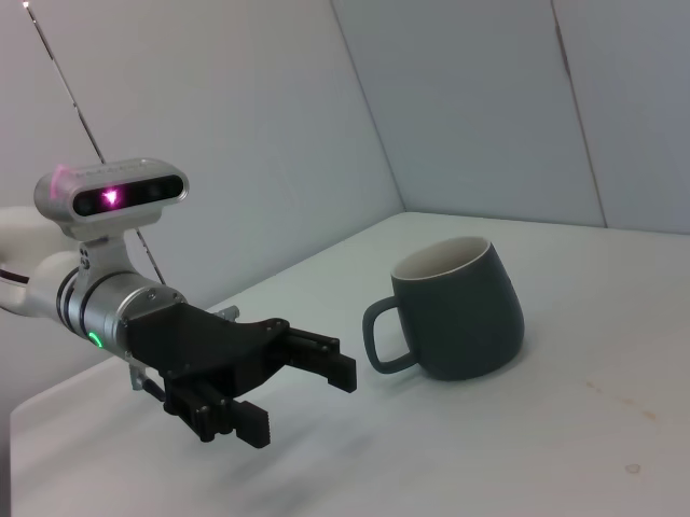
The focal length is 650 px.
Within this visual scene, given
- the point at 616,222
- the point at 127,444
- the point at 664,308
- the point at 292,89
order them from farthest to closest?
the point at 292,89, the point at 616,222, the point at 127,444, the point at 664,308

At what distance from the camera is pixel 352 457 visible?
1.463ft

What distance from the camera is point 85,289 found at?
1.488 ft

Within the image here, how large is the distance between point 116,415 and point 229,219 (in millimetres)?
330

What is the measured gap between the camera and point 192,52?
84.9cm

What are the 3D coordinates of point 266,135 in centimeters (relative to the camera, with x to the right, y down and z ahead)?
(-11.9, -17.4, 90.6)

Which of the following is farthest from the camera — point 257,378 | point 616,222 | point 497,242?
point 497,242

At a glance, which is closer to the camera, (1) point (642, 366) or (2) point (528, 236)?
(1) point (642, 366)

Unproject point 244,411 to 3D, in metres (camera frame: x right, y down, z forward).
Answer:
(-0.058, 0.081, 0.350)

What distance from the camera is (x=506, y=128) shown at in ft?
2.379

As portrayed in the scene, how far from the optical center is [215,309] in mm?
882

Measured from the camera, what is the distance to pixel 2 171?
778 millimetres

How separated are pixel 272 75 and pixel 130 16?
19.0 centimetres

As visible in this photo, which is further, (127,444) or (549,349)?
(127,444)

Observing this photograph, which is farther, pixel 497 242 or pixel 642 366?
pixel 497 242

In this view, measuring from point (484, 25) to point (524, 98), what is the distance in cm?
8.6

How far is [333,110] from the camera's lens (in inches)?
37.17

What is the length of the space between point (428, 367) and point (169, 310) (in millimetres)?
199

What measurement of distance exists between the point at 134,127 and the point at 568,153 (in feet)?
1.725

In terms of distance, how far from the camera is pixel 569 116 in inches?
25.21

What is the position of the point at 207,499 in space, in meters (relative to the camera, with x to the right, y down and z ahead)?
(-0.101, 0.167, 0.459)

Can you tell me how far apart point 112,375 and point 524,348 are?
1.617 feet

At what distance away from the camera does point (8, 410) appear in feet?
2.585
